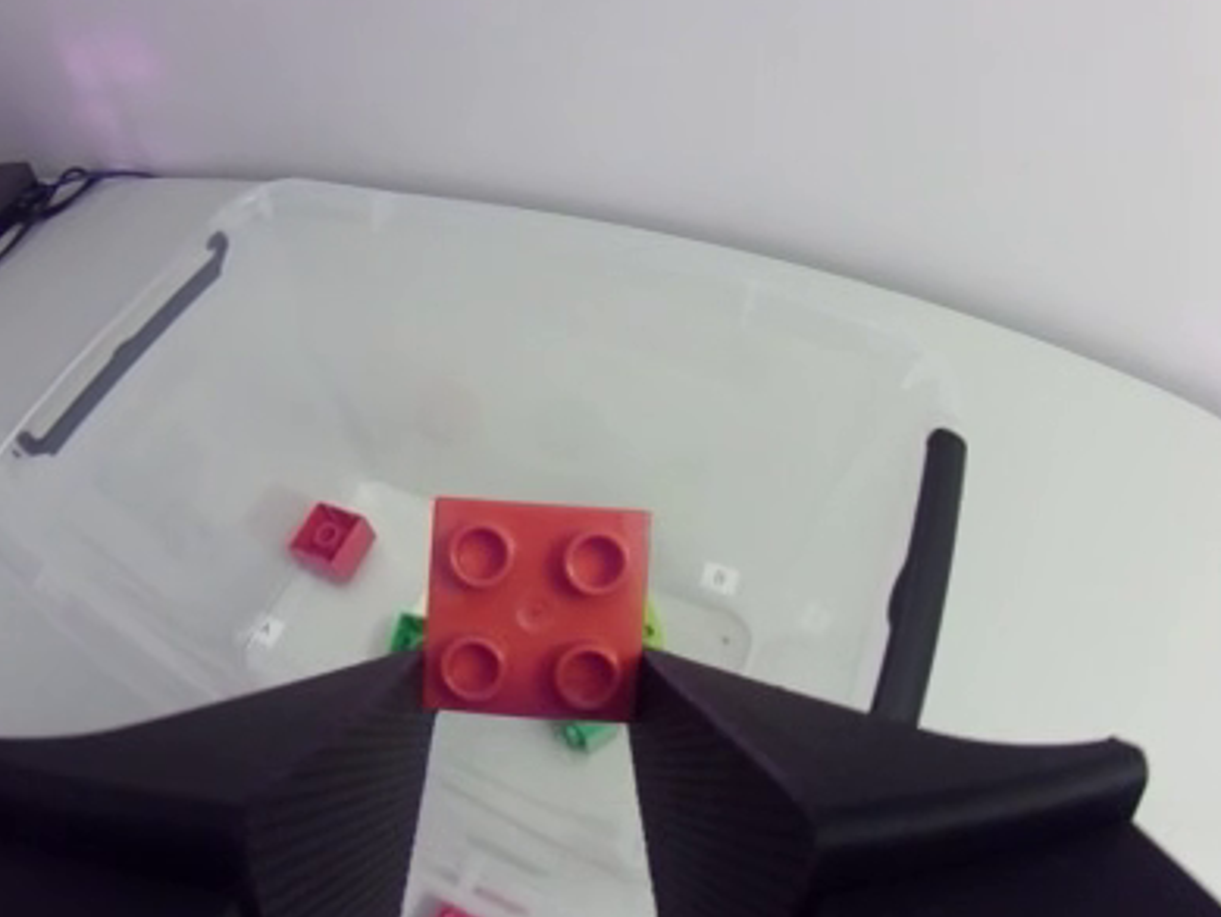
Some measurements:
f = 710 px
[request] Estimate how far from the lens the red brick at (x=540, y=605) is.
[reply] around 0.101 meters
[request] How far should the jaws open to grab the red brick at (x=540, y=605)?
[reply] around 0.031 meters
